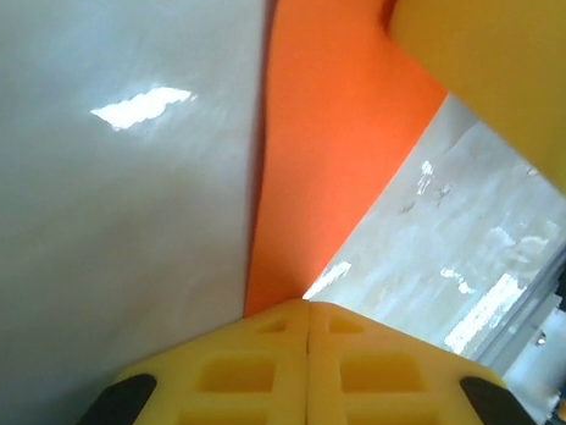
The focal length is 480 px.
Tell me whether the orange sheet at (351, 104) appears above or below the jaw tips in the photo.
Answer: Above
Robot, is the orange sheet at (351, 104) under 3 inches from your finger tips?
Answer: Yes
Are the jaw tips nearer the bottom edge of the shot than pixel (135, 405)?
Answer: No
